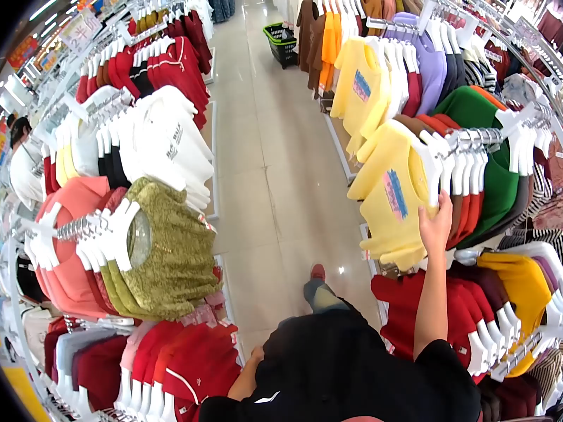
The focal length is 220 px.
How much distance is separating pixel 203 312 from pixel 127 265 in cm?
100.4

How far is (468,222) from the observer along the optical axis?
1.502 ft

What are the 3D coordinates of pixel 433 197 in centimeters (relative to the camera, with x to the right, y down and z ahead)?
(36.7, -3.4, 43.8)

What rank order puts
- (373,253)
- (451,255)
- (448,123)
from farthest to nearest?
(373,253)
(451,255)
(448,123)

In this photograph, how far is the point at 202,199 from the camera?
106.1 cm

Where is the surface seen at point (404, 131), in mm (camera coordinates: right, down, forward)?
(340, -228, 512)

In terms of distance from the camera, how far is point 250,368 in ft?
1.62

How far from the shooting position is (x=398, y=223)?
0.67 meters

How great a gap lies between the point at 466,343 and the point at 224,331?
0.94 metres

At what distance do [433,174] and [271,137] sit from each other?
158.7 cm

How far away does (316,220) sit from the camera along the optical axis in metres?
1.57

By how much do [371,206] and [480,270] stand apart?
541 millimetres

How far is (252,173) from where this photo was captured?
5.737ft

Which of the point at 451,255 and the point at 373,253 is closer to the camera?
the point at 451,255

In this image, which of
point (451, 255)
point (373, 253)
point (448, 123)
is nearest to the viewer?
point (448, 123)

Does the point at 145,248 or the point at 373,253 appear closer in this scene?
the point at 145,248

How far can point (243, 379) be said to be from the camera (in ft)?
1.46

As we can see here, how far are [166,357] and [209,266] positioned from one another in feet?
1.87

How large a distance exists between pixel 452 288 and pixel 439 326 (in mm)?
166

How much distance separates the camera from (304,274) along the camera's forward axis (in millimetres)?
1459

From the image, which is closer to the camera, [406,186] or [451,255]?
[406,186]

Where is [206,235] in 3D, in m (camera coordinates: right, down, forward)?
(-0.370, 0.119, 1.019)

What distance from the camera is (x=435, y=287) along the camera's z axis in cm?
35.6
